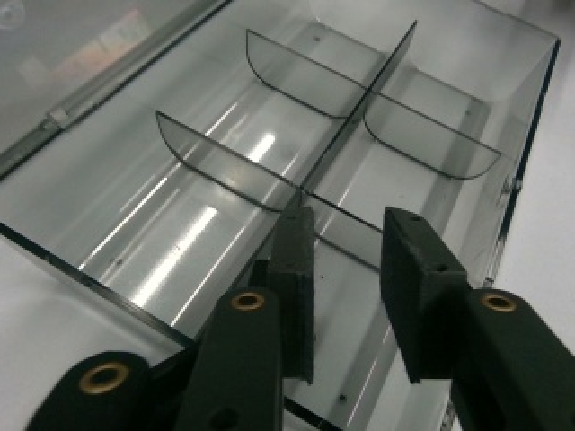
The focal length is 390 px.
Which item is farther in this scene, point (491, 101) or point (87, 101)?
point (491, 101)

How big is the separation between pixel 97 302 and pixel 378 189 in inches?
4.57

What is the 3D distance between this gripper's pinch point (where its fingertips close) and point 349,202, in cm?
5.5

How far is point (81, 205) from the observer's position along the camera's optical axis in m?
0.140

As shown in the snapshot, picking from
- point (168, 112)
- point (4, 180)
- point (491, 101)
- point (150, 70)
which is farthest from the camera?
point (491, 101)

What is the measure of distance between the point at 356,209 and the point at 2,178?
11.8cm

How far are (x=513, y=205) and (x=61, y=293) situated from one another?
14.8cm

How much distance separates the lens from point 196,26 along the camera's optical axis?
14.0 cm

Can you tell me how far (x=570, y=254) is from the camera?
16.1cm

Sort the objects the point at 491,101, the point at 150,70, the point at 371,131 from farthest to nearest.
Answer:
the point at 491,101 > the point at 371,131 > the point at 150,70

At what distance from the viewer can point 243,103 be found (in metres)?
0.184

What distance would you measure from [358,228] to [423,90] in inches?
4.23

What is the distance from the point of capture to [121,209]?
15.3 centimetres

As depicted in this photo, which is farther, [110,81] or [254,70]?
[254,70]

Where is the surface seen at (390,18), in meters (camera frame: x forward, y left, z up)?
(0.230, -0.062, 0.119)

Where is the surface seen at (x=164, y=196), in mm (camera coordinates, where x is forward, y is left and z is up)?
(158, 48, 7)

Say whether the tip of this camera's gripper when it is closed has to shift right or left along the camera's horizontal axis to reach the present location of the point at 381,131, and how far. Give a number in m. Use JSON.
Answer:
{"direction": "right", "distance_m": 0.025}

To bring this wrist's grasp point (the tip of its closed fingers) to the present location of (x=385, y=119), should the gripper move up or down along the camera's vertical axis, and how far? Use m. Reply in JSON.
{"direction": "up", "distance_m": 0.049}

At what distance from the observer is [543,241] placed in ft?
0.536

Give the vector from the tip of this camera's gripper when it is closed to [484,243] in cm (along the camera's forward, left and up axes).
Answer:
(0.1, -4.2, -0.1)

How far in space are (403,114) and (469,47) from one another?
0.193 feet

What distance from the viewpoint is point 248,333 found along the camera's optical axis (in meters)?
0.061

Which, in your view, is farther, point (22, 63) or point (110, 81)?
point (22, 63)

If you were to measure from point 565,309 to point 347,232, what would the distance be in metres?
0.096

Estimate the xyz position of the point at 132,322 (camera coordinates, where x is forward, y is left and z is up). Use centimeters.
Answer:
(13.3, 5.1, -3.6)

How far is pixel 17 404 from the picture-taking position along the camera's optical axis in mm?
120

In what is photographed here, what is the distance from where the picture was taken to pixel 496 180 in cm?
13.6
